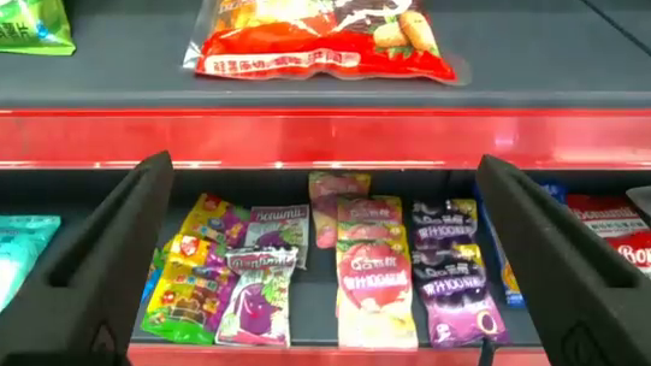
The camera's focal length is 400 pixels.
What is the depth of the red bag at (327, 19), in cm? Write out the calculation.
Actual span ≈ 15.2 cm
Opposite edges: (208, 17), (429, 22)
Span in pixels = √((429 - 208)² + (22 - 17)²) = 221 px
Distance from the camera = focal length · actual span / span in pixels = 400 · 15.2 / 221 = 27.5 cm
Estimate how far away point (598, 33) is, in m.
0.322
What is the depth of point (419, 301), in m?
0.594
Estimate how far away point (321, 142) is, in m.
0.258
